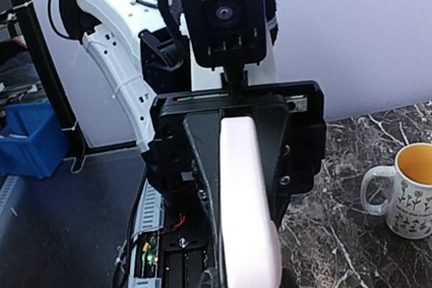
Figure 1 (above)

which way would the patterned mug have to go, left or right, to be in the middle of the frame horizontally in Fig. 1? left
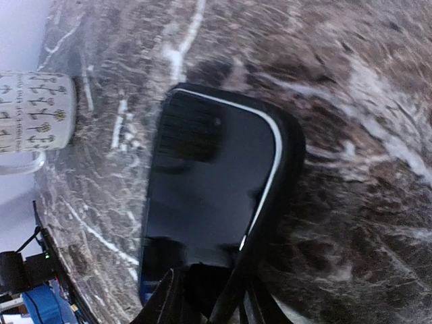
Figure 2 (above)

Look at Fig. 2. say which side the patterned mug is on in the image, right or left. left
